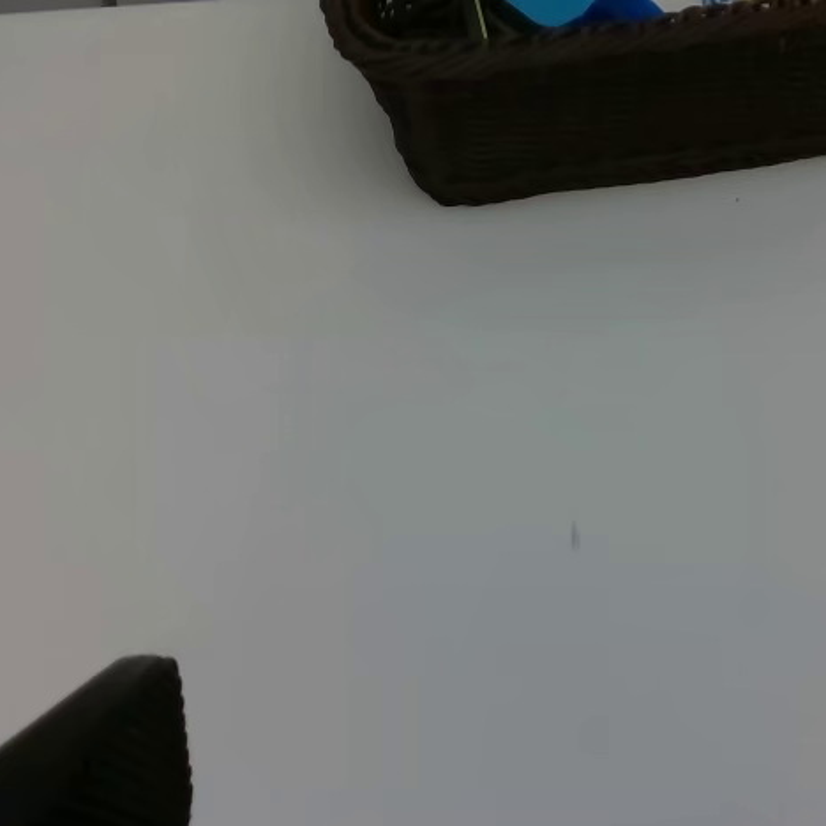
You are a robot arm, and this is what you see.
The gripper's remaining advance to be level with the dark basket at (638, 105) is 0.405 m.
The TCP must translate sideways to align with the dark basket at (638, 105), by 0.059 m right.
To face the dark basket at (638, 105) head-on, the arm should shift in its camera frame up.
